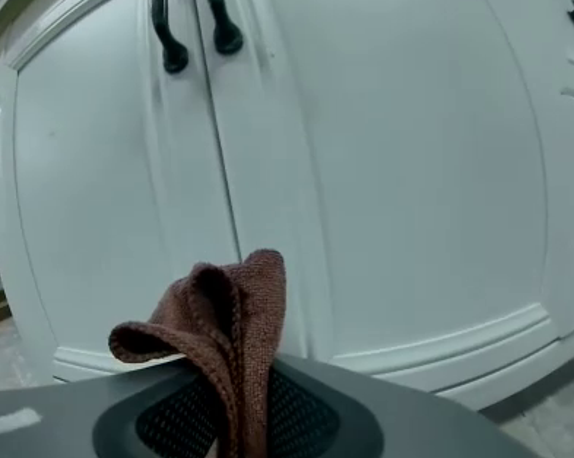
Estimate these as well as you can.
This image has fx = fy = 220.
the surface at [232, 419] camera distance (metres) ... 0.072
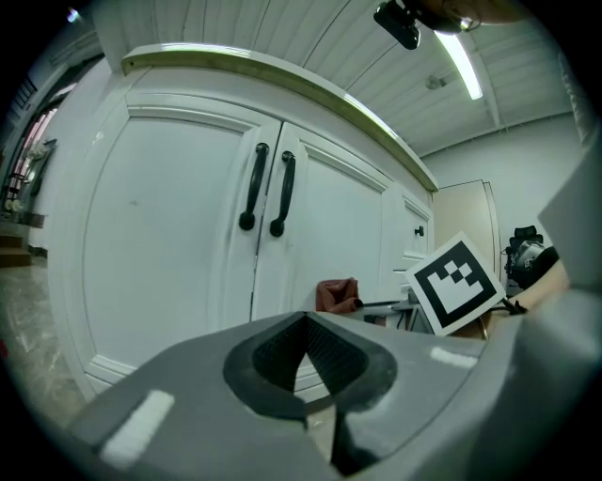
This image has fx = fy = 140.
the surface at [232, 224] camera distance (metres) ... 0.155
